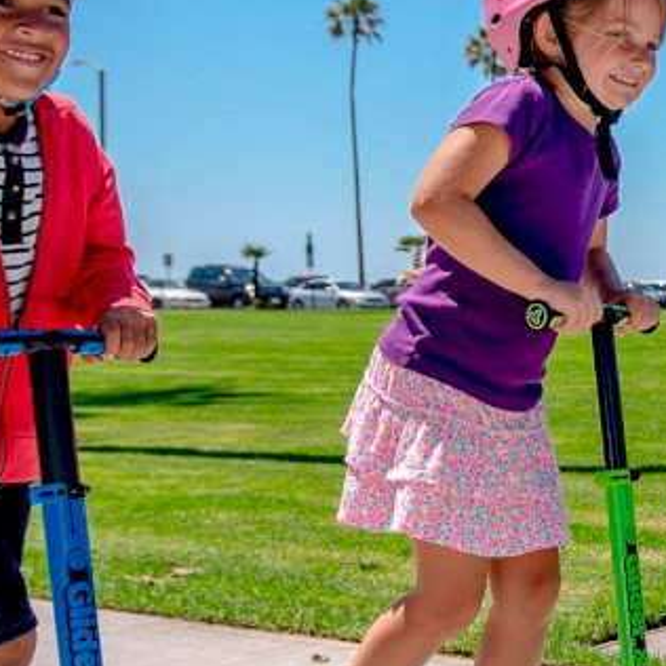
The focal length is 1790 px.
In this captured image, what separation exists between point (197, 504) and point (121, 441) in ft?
13.4

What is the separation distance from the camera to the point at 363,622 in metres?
5.58

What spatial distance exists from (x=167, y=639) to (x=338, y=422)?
877 centimetres

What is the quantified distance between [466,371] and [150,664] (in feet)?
6.76

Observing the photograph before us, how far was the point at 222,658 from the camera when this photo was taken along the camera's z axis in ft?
17.1

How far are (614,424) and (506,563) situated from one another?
1.15 feet

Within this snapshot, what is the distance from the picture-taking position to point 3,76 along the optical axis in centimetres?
288

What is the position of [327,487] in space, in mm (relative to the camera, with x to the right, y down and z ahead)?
(-28, 824, 9495)

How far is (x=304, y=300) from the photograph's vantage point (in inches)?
2488

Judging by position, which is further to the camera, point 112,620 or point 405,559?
point 405,559

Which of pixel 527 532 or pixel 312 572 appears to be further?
pixel 312 572

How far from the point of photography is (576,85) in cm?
341

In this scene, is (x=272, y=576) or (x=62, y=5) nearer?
(x=62, y=5)

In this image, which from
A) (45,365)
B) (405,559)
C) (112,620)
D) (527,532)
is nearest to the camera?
(45,365)

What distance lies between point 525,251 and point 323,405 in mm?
12766

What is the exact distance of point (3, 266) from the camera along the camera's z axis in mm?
2985

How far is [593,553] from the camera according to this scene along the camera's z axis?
7008 mm

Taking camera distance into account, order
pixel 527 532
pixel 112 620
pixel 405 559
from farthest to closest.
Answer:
1. pixel 405 559
2. pixel 112 620
3. pixel 527 532

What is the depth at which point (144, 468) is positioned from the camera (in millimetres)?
10764

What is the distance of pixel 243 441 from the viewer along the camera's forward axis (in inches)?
497

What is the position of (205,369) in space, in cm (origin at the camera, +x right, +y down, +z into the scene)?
(-161, 47, 2255)

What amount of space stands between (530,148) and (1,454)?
3.77ft

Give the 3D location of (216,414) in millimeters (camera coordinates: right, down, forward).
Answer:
(-1011, 701, 15424)
